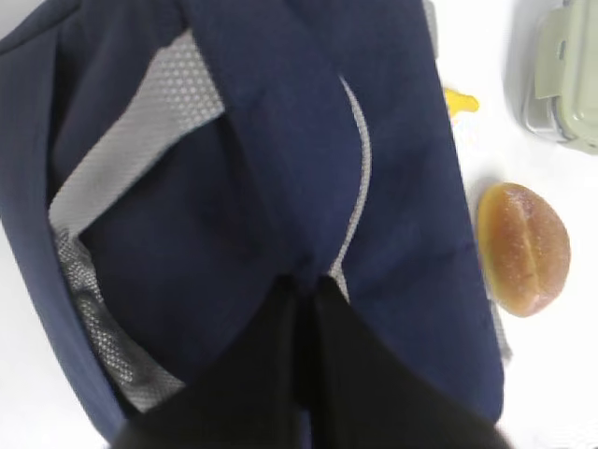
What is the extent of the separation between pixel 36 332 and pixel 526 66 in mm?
489

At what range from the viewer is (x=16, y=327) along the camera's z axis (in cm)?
29.0

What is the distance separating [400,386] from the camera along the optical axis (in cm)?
7.0

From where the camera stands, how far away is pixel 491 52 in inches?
17.90

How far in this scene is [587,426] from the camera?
485 millimetres

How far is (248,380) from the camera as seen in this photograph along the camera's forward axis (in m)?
0.071

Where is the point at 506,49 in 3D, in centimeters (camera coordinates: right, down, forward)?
(20.7, -16.0, 46.3)

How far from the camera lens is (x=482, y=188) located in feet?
1.452

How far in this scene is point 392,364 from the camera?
0.257ft

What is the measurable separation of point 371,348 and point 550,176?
1.552 ft

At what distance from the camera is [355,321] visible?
0.306ft

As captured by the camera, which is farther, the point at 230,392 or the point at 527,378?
the point at 527,378

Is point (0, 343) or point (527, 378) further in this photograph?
point (527, 378)

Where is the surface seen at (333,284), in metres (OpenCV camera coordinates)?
(0.008, 0.018, 0.111)

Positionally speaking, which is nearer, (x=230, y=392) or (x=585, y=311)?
(x=230, y=392)

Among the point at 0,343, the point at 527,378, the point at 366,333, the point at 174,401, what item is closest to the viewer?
the point at 174,401

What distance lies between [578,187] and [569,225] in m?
0.044

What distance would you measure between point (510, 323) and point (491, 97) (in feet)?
0.723

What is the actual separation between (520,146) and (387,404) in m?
0.462

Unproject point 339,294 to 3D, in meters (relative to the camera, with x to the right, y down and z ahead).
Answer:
(0.009, 0.019, 0.105)

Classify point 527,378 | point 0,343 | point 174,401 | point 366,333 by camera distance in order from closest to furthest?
point 174,401
point 366,333
point 0,343
point 527,378

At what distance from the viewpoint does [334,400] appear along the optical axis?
0.215 ft

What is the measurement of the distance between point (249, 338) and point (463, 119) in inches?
15.88
